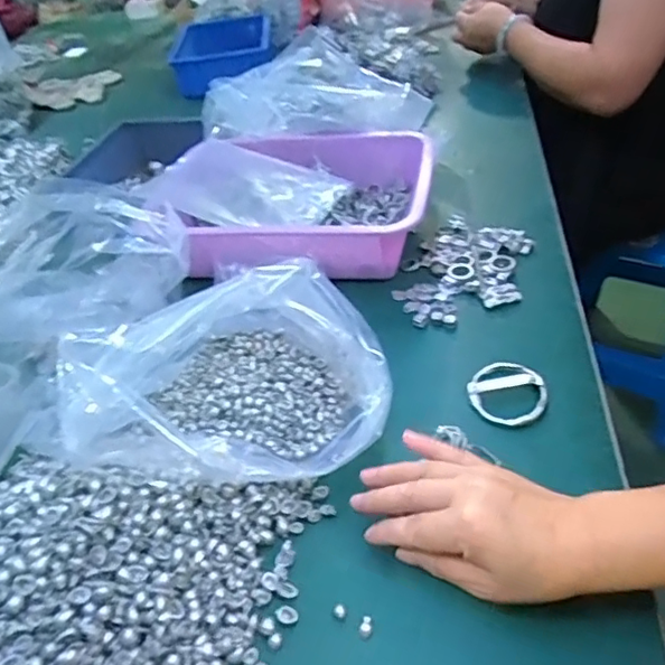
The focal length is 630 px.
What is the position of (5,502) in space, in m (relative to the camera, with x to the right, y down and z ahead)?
(-0.217, 0.112, 0.419)

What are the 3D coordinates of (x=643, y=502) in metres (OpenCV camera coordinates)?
(0.177, 0.096, 0.359)

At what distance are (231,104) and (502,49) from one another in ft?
1.464

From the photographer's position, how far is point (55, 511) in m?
0.402

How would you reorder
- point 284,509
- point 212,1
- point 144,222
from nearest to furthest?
point 284,509, point 144,222, point 212,1

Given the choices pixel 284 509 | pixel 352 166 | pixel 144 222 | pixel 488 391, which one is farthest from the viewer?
pixel 352 166

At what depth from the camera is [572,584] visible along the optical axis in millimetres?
347

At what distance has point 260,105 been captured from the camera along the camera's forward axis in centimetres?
75.6

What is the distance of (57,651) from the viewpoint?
352 mm

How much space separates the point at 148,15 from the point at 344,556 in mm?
1575

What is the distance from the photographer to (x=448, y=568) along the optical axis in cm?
37.1

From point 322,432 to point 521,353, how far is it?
19.8 centimetres

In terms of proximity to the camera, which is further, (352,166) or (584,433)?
(352,166)

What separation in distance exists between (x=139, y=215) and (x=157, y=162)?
0.340 metres

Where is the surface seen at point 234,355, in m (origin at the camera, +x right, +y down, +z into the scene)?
(-0.084, 0.020, 0.539)

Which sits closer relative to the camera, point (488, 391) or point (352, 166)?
point (488, 391)

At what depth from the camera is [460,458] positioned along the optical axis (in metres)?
0.403

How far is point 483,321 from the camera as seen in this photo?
23.14 inches

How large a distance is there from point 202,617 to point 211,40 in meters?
1.165

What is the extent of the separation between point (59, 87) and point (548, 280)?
106.1 centimetres

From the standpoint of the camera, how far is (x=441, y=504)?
37.9cm

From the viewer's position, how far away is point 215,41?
4.145 feet
